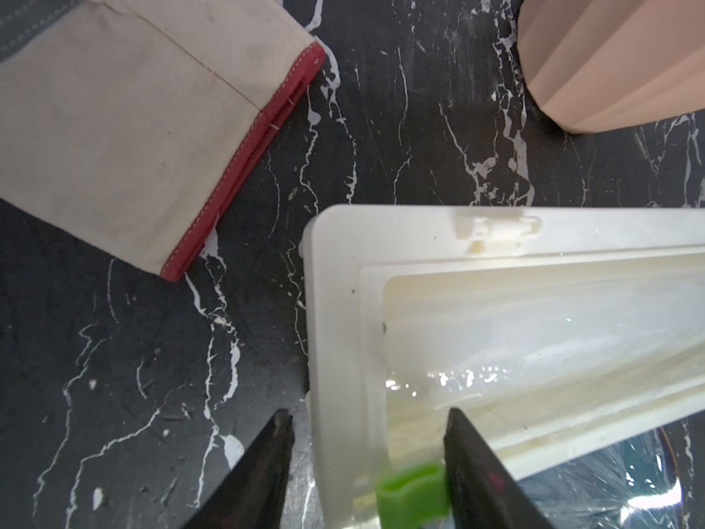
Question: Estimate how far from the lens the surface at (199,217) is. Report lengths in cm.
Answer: 13.6 cm.

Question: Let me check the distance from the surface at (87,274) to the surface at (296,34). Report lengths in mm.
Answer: 137 mm.

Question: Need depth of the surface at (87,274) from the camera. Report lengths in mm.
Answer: 133 mm.

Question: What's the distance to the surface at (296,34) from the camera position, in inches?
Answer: 5.5 in.

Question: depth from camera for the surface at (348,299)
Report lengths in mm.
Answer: 84 mm.

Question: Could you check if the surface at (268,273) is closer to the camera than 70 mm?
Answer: Nope.

